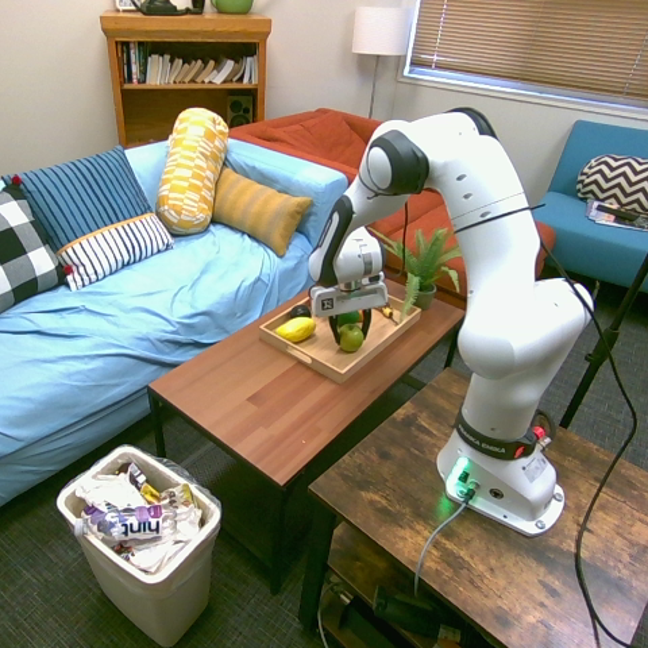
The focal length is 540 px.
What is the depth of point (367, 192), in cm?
104.4
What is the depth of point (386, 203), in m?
1.039
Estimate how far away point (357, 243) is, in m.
1.225
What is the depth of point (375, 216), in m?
1.070
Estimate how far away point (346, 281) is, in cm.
122.3
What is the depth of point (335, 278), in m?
1.202
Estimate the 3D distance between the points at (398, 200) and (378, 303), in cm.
41.1
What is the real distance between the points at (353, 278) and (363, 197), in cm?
22.4
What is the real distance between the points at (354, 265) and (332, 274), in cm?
5.7
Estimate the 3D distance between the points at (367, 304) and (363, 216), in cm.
37.4
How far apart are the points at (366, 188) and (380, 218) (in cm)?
6.9
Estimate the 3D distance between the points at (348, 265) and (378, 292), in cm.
21.9
